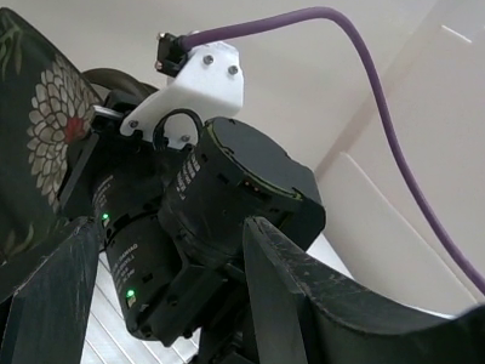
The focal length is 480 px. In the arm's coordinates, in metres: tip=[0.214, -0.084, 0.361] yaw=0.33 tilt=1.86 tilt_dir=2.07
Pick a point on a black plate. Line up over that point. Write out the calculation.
Black plate: at (21, 130)
Where the gripper would land: below the image
Gap right in the image ≈ -0.079 m
Gap up in the image ≈ 0.272 m
Image right, in the arm's axes = (cos(yaw), sin(yaw)) = (cos(0.33), sin(0.33)) = (0.946, 0.324)
Image up, in the arm's axes = (-sin(yaw), cos(yaw)) = (-0.324, 0.946)
Move = gap right * image right + gap up * image up = -0.079 * (0.946, 0.324) + 0.272 * (-0.324, 0.946) = (-0.163, 0.232) m
New position = tip + move = (0.214, -0.084) + (-0.163, 0.232) = (0.051, 0.148) m
Length of the move = sqrt((-0.163)^2 + 0.232^2) = 0.284 m
Already lined up (within 0.02 m)? 0.284 >= 0.02, so no
